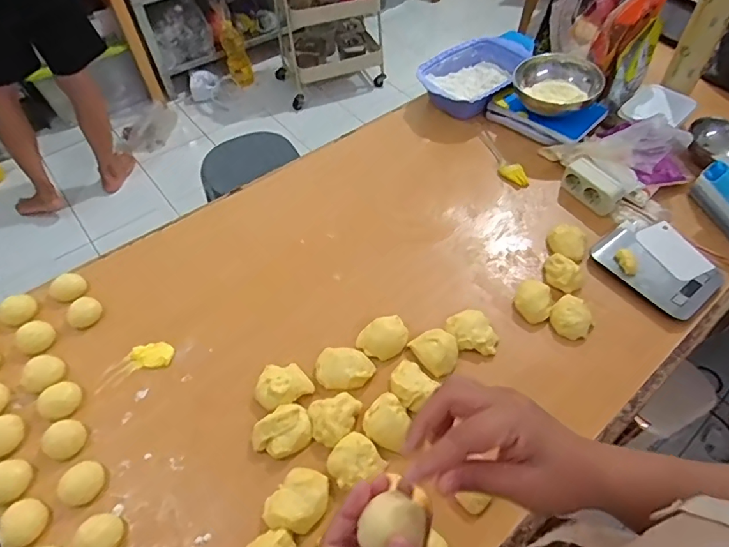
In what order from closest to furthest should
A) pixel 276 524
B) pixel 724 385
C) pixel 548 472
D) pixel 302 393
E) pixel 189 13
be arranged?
pixel 548 472 → pixel 276 524 → pixel 302 393 → pixel 724 385 → pixel 189 13

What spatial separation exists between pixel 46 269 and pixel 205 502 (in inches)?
69.50

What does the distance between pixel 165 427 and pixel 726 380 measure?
1.501m

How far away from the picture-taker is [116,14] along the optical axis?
2035 millimetres

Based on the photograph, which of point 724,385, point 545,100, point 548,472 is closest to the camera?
point 548,472

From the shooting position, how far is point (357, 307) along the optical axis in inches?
30.42

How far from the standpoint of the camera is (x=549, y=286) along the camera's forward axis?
29.34 inches

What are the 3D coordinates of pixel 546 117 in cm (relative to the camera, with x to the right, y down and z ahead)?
(37.2, -31.8, 94.6)

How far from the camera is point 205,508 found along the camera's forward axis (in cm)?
61.2

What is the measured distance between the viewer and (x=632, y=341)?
0.704 meters

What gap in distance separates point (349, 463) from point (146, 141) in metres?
1.907

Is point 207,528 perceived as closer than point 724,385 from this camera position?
Yes

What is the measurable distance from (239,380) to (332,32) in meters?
2.103

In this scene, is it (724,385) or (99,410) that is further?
(724,385)

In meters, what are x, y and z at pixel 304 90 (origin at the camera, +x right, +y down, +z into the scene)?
(-0.286, -0.884, 2.310)

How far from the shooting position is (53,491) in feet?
2.059

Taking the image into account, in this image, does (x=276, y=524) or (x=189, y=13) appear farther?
(x=189, y=13)

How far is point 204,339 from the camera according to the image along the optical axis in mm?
743

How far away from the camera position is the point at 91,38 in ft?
5.349

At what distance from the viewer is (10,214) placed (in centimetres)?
200.5

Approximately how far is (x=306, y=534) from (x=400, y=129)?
2.471ft

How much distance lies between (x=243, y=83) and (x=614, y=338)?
226.3 centimetres

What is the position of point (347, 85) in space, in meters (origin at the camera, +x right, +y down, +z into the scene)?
(-0.082, -0.947, 2.400)
